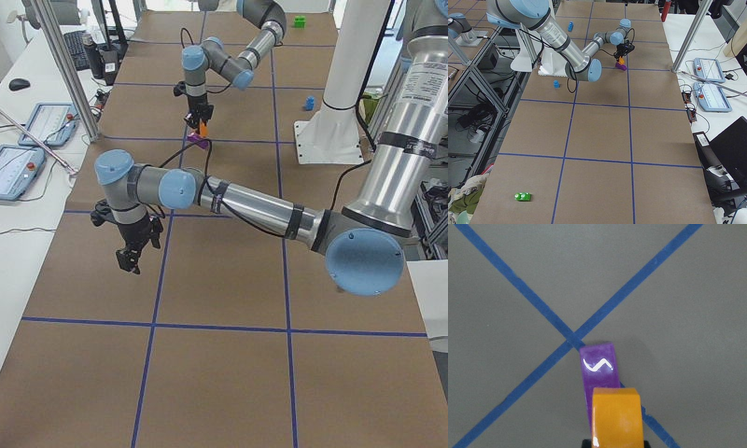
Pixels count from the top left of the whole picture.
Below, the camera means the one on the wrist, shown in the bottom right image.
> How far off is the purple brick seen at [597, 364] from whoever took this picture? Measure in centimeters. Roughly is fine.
19
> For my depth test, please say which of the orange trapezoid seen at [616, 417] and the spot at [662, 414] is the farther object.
spot at [662, 414]
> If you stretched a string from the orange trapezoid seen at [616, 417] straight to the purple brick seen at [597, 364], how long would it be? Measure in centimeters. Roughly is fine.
6
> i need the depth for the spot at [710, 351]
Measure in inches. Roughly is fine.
8
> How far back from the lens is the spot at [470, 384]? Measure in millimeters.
215
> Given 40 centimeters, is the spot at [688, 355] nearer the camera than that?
Yes.
